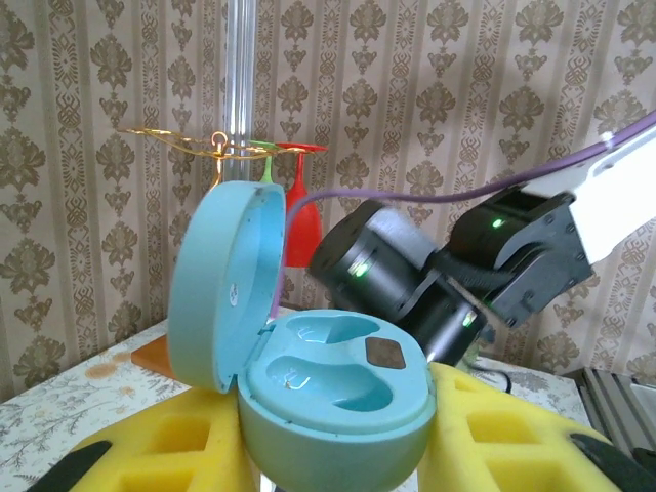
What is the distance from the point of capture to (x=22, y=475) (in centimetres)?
39.7

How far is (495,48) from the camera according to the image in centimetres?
66.0

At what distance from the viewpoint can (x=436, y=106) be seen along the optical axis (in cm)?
71.1

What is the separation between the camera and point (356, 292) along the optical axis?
0.24 meters

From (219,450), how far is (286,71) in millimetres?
831

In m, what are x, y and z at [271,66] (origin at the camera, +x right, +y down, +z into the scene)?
(-0.122, -0.366, 0.805)

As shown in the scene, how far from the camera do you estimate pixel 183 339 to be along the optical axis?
0.207ft

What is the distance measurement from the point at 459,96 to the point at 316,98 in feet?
0.89

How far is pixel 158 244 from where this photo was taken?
718 mm

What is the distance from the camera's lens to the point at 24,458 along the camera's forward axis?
41.6 cm

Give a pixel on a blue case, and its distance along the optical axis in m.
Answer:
[338, 395], 0.078 m

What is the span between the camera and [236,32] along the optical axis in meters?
0.79

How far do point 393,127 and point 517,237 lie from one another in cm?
54.6

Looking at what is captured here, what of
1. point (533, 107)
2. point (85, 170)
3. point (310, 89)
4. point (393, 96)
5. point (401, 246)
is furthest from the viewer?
point (310, 89)

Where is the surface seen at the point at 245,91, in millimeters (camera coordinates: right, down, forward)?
(-178, -321, 824)

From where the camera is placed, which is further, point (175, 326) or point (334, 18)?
point (334, 18)

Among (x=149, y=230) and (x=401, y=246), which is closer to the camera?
(x=401, y=246)

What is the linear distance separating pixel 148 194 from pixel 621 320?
82.9 centimetres
